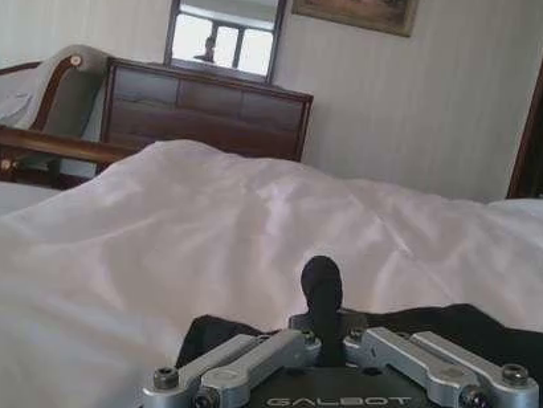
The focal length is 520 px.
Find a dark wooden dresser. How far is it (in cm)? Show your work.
Location: (155, 102)
Edge pixels: (105, 100), (306, 130)
Span in the image = √((306 − 105)² + (130 − 100)²) = 203 px
Actual span ≈ 114.8 cm
Distance from the camera = focal length × actual span ÷ span in the image = 520 × 114.8 ÷ 203 = 294.1 cm
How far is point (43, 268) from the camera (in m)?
0.394
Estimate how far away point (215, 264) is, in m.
0.536
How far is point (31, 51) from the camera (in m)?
3.279
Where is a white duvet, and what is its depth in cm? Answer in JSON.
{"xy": [17, 334], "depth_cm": 29.1}
